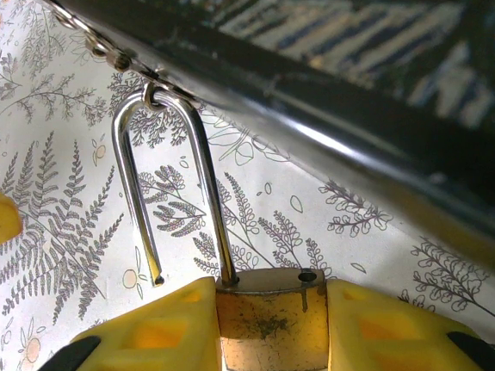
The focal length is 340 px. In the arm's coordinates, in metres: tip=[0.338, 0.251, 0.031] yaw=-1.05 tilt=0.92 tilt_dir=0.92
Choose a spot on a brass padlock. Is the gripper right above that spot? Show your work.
Brass padlock: at (270, 324)
Spot straight below the gripper: (272, 297)
Offset right in the image ≈ 0.003 m
Offset up in the image ≈ -0.006 m
Image right, in the arm's axes = (cos(yaw), sin(yaw)) = (cos(-1.05), sin(-1.05)) = (0.498, -0.867)
Image up, in the arm's axes = (-sin(yaw), cos(yaw)) = (0.867, 0.498)
Move = offset right · image right + offset up · image up = 0.003 · (0.498, -0.867) + (-0.006) · (0.867, 0.498) = (-0.004, -0.006) m
New position = tip + move = (0.338, 0.251) + (-0.004, -0.006) = (0.334, 0.245) m
Distance to move = √((-0.004)² + (-0.006)²) = 0.007 m
Lined up (within 0.02 m)? 0.007 < 0.02, so yes
